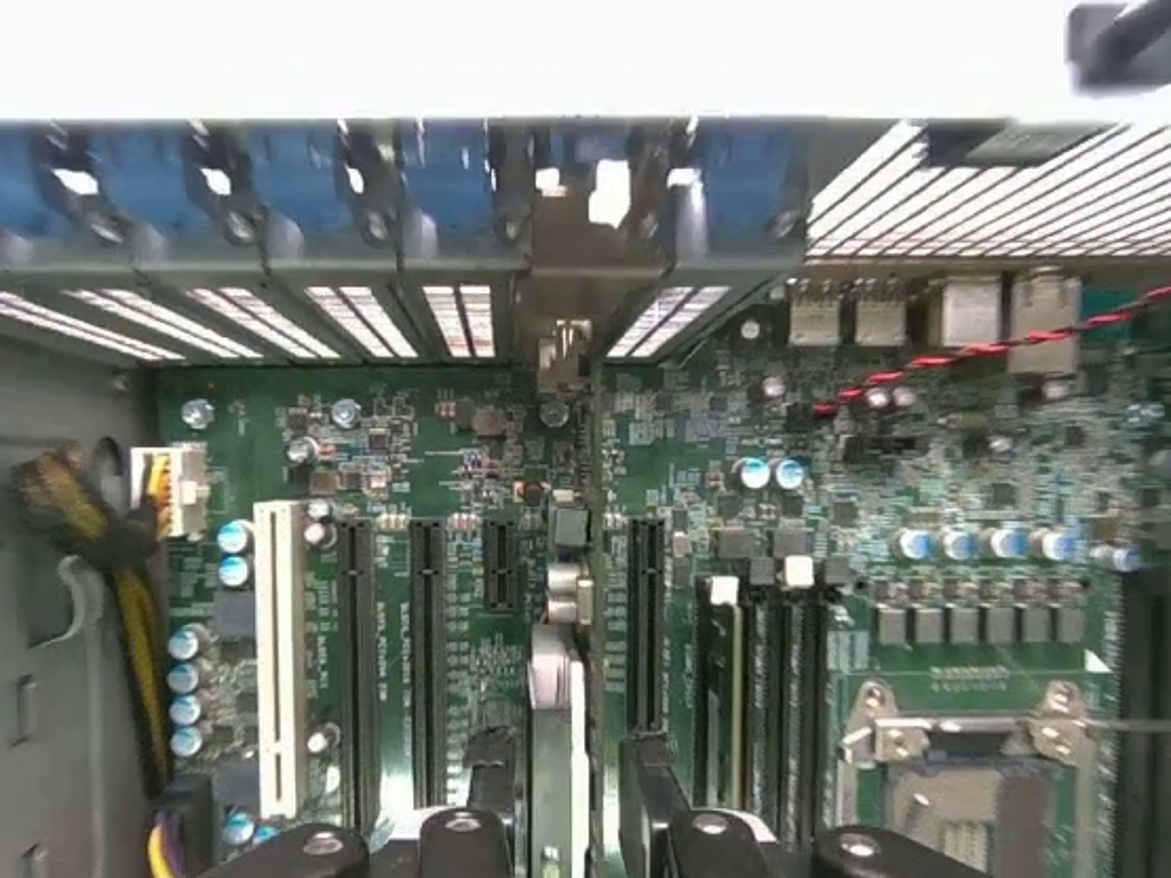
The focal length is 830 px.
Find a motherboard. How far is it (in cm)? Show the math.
Pixel: (857, 558)
Edges: (173, 661), (1128, 625)
Size in the image = sqrt((1128 - 173)^2 + (661 - 625)^2) = 956 px
True size: about 27.6 cm
Depth = focal length * true size / size in the image = 830 * 27.6 / 956 = 24.0 cm
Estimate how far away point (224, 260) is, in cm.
12.6
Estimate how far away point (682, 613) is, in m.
0.239
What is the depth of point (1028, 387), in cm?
23.6
